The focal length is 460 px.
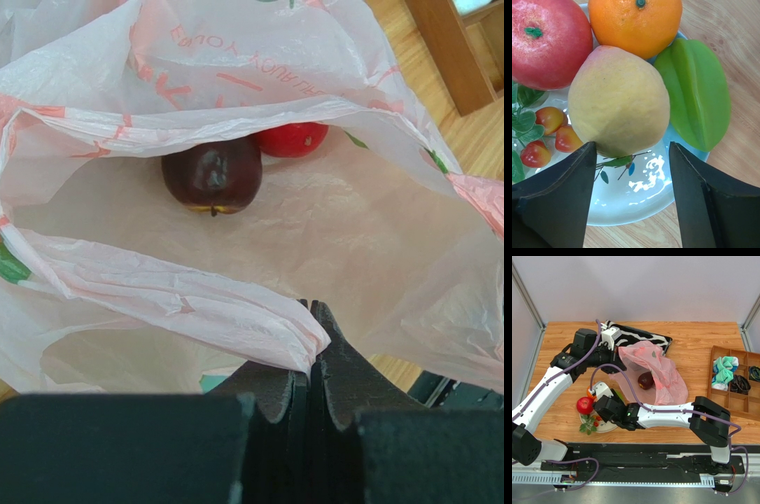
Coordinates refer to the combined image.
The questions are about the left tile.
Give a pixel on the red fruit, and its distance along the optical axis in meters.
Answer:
(291, 138), 0.352 meters

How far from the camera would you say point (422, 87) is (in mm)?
468

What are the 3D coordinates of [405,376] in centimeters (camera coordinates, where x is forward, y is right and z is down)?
(43.4, 15.2, 12.4)

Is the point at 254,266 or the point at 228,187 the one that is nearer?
the point at 228,187

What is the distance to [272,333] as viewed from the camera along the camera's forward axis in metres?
0.095

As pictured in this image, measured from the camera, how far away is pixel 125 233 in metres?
0.364

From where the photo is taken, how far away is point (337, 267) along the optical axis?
38.9 cm

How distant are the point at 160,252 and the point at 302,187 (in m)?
0.131

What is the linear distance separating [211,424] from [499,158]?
556mm

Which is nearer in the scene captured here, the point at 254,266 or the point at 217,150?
the point at 217,150

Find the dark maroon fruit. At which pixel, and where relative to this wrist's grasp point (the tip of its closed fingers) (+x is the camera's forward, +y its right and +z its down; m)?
(213, 175), offset (0.179, -0.045, -0.074)

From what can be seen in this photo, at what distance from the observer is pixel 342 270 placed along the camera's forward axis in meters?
0.388

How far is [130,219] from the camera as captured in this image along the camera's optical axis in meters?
0.366

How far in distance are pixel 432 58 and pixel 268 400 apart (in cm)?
50.4

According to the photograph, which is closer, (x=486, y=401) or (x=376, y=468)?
(x=376, y=468)

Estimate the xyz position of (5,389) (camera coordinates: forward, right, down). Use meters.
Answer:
(0.337, -0.169, 0.096)

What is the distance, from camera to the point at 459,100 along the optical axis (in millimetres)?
470

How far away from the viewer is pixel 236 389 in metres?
0.080

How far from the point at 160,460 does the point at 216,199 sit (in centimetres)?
31.1
